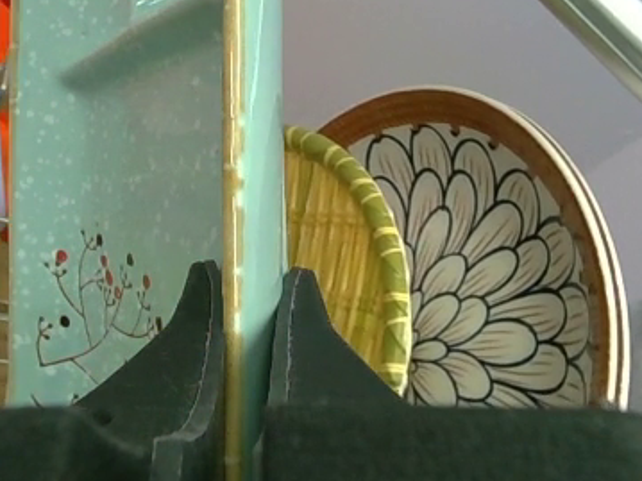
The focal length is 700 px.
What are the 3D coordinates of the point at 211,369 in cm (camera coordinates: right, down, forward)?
(-1.4, 1.6, 9.1)

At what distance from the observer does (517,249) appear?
0.251 m

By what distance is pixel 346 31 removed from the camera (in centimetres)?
60.9

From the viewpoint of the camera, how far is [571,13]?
0.201 m

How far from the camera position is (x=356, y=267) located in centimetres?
23.2

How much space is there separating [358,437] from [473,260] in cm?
24.0

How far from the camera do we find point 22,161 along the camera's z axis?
8.04 inches

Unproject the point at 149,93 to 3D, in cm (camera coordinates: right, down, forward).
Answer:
(-4.5, -3.9, 18.0)

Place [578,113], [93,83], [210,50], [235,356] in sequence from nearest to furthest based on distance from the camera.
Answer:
[235,356] < [210,50] < [93,83] < [578,113]

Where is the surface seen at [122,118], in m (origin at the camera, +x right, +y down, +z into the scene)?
(-0.055, -0.034, 0.189)

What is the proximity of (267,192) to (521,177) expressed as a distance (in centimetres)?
15.1

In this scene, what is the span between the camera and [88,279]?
201mm

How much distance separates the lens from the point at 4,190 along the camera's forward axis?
340 millimetres

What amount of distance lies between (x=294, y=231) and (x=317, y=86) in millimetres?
431

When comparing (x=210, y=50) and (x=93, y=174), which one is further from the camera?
(x=93, y=174)

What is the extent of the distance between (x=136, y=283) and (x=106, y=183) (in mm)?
32

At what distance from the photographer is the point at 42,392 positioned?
20.5cm

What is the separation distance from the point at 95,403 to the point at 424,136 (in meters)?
0.222

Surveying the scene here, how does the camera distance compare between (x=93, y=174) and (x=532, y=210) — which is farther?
(x=532, y=210)

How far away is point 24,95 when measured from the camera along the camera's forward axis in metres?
0.204

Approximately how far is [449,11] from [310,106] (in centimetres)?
16.7

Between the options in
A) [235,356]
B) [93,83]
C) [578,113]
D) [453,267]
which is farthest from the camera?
[578,113]

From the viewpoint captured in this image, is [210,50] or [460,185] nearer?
[210,50]
